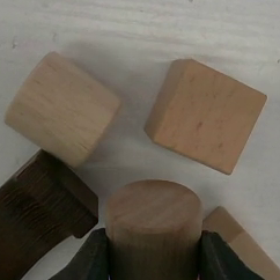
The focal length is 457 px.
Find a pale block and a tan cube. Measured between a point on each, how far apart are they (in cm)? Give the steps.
Pale block: pixel (62, 107), depth ≈ 14.0 cm
Tan cube: pixel (206, 115), depth ≈ 14.6 cm
Difference across the image ≈ 4.5 cm
Depth difference = 14.6 − 14.0 = 0.6 cm
Distance = √(difference across the image² + depth difference²) = √(4.5² + 0.6²) = 4.5 cm
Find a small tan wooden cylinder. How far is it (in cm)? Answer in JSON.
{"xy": [152, 231], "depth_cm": 12.6}
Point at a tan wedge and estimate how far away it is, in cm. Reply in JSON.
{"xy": [252, 254], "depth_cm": 17.4}
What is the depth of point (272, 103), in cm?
17.7
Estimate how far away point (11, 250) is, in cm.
16.0
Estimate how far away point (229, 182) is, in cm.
18.2
